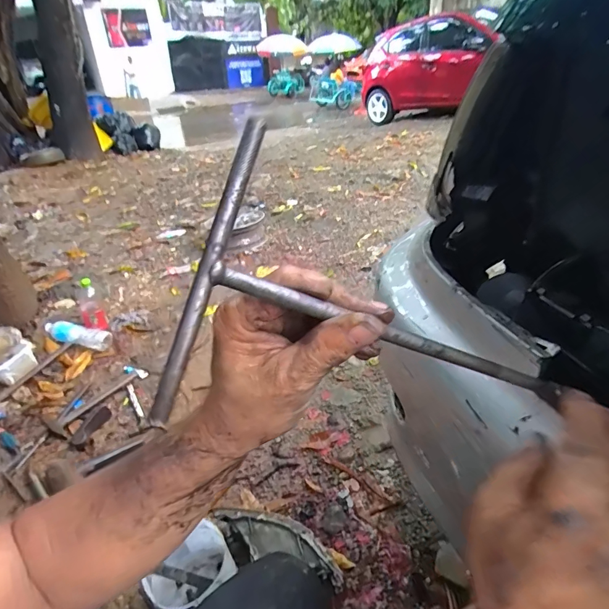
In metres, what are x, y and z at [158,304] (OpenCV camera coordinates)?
(-0.769, 0.002, 2.149)

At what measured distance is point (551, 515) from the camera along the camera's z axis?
182 millimetres

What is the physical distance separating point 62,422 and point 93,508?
117.6cm

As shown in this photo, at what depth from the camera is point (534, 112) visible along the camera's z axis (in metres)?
0.345

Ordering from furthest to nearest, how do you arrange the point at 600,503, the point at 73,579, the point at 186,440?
1. the point at 73,579
2. the point at 186,440
3. the point at 600,503

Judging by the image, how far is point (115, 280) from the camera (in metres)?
2.317

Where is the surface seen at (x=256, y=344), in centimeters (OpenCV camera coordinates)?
(-2.6, 2.2, 21.9)

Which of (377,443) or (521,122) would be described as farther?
(377,443)

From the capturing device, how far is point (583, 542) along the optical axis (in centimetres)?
17.3

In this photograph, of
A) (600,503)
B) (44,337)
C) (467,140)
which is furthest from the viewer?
(44,337)

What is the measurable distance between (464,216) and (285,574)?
538 millimetres

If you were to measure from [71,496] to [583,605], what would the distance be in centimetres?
32.2

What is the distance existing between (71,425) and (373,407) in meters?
0.934

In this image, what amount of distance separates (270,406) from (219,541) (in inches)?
30.31

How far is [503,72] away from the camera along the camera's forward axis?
1.131 ft

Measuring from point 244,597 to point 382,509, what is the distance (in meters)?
0.488

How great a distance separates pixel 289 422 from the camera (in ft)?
0.739

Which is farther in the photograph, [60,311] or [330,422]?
[60,311]

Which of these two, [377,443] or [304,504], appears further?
[377,443]

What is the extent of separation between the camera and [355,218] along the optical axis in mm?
2875

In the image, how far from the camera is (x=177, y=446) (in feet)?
0.840

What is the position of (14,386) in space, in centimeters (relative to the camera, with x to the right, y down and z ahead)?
(-105.0, 29.8, 147.7)

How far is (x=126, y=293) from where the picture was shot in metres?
2.240
